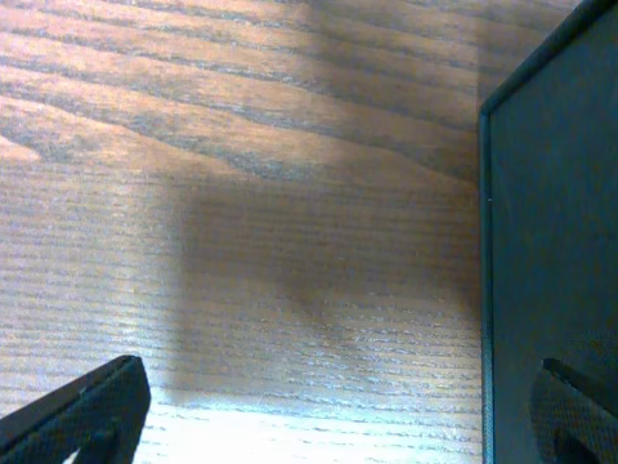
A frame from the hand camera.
Who's closer to the camera, pixel (x=533, y=352) or pixel (x=173, y=213)? Tell me briefly.
Comparing pixel (x=533, y=352) and pixel (x=173, y=213), the smaller distance from the camera belongs to pixel (x=533, y=352).
Is pixel (x=115, y=230) more than 0.3 m from where the picture was taken? Reply YES or NO.
NO
Tell me the distance from the viewpoint to pixel (x=66, y=21). Tell me briefly.
Seen from the camera, pixel (x=66, y=21) lies at a depth of 0.160 m.
What's the camera's distance to pixel (x=341, y=398)? Tell me briefly.
The camera is separated from pixel (x=341, y=398) by 0.146 m.
From where this photo was taken, how far away is pixel (x=84, y=142)? Tell me briefly.
Pixel (x=84, y=142) lies at roughly 0.155 m from the camera.
how far apart pixel (x=115, y=230) and pixel (x=533, y=352)
Tell me briefly.
The vector from pixel (x=115, y=230) to pixel (x=533, y=352) has a length of 0.142 m.
Where along the depth axis is pixel (x=241, y=59), counting from the camera? Tell me briefly.
Along the camera's viewing axis, pixel (x=241, y=59) is 0.159 m out.
